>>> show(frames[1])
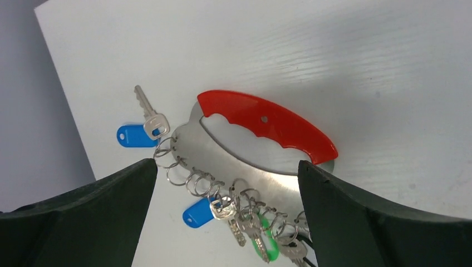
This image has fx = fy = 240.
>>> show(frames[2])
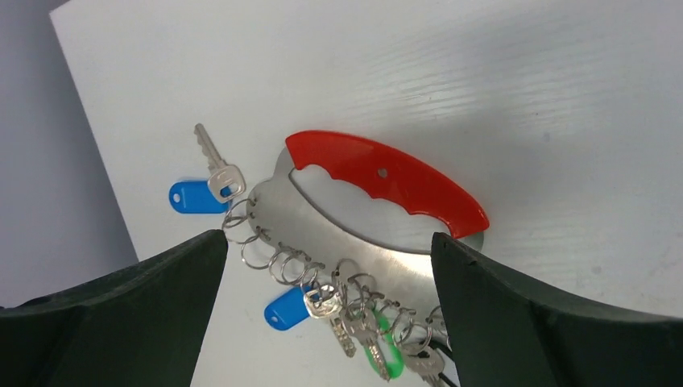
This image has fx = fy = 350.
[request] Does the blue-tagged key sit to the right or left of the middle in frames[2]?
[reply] left
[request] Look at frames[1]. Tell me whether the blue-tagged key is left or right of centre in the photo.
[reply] left
